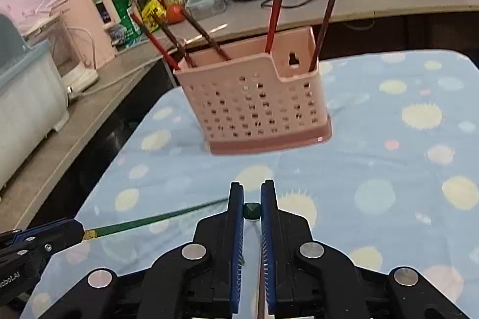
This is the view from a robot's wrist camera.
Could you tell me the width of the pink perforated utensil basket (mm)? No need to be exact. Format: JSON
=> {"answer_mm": 179}
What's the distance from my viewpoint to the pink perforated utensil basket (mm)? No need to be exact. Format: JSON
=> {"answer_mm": 389}
